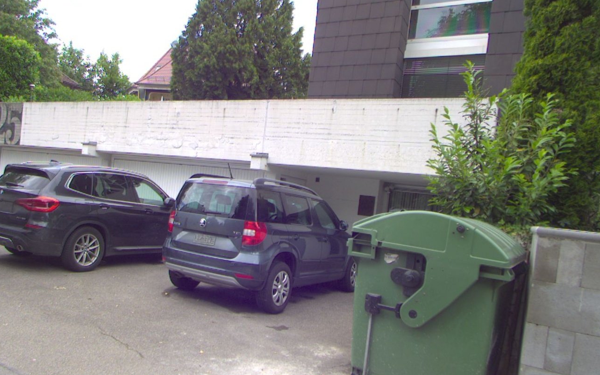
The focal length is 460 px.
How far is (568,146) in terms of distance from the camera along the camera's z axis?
4.60 metres

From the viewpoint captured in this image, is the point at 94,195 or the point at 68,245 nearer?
the point at 68,245

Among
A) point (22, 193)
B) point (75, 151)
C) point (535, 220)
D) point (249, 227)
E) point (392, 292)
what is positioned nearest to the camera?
point (392, 292)

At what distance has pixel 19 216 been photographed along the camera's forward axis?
6.29m

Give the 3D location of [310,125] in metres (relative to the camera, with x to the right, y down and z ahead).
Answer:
(0.20, -1.20, 9.59)

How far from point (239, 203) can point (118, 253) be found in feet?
7.33

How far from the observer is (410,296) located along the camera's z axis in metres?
3.15

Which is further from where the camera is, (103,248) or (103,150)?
(103,150)

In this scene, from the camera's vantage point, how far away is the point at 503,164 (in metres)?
4.62

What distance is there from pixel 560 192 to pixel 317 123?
18.6 ft

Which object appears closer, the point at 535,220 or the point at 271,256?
the point at 535,220

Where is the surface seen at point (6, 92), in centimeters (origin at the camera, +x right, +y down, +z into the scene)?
(-1007, -316, 1494)

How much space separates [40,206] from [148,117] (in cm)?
551

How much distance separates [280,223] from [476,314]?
3.33m

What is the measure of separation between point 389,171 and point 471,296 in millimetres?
5939

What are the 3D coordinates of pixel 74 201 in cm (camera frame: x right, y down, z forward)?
(-347, 20, 672)

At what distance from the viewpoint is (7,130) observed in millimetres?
13846

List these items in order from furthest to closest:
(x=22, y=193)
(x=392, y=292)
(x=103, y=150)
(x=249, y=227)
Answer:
(x=103, y=150)
(x=22, y=193)
(x=249, y=227)
(x=392, y=292)

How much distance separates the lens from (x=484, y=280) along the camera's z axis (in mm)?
2984

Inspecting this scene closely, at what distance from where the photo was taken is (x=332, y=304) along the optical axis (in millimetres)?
7006

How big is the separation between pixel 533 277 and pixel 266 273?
2.95 metres

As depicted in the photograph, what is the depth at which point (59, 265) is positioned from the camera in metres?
7.26

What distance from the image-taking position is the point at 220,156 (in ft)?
34.4
